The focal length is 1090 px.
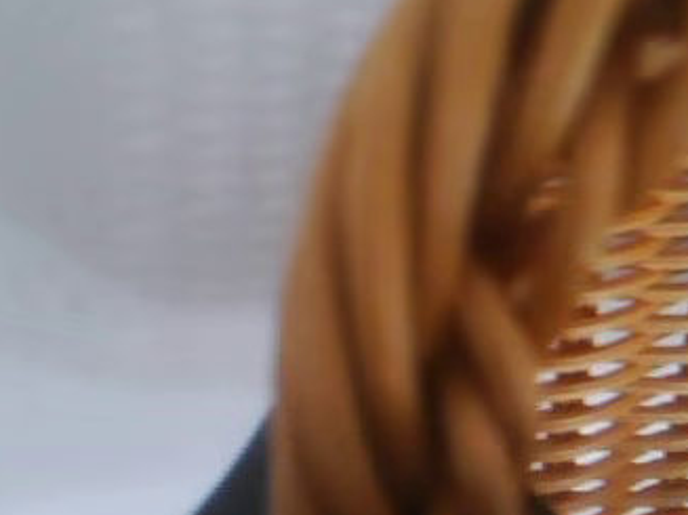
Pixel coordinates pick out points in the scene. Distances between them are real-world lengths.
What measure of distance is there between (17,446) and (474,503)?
0.132 meters

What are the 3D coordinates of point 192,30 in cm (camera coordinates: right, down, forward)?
(-2.6, -3.9, 18.5)

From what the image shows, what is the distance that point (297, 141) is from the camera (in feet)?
0.646

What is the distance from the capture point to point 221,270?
0.202 m

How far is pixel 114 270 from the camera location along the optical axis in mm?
196

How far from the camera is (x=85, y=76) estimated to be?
7.17 inches

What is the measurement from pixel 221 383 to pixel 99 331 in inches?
1.05

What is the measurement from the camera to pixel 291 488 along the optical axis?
96 millimetres

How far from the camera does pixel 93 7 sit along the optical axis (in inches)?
7.03

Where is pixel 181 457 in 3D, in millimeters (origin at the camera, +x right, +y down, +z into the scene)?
(-32, 40, 216)

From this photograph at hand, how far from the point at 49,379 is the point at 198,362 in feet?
0.090

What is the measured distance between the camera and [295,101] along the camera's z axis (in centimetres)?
19.4

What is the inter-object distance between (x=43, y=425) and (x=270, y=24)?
0.278ft

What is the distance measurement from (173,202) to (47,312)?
0.097ft

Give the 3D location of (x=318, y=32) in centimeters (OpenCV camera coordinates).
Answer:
(-0.4, -3.9, 19.0)

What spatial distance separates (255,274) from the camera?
0.205 m

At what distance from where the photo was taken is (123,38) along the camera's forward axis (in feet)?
0.596
